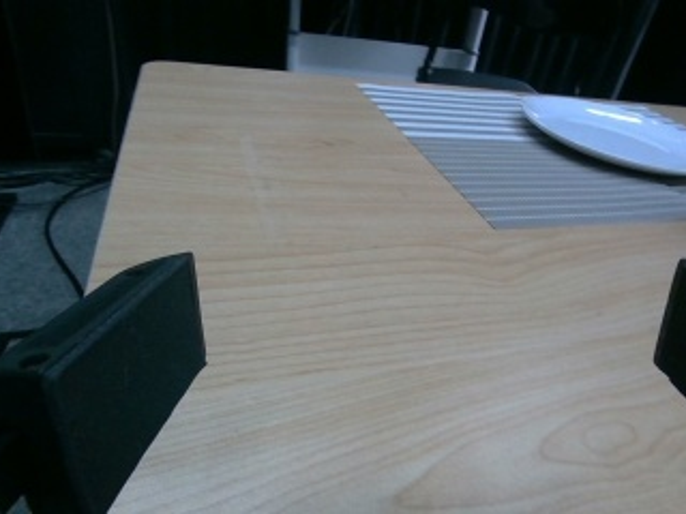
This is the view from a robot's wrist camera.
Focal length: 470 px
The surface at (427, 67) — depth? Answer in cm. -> 116
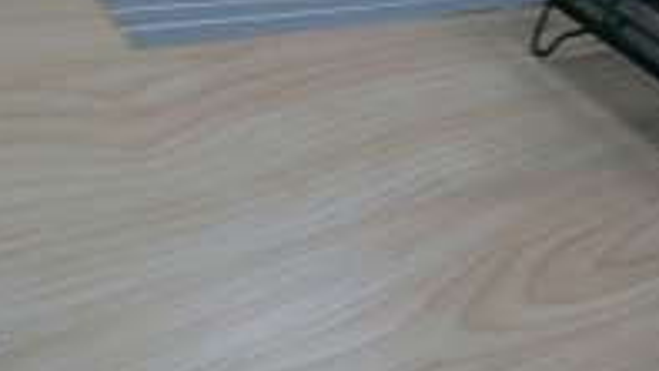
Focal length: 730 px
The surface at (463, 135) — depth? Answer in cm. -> 28
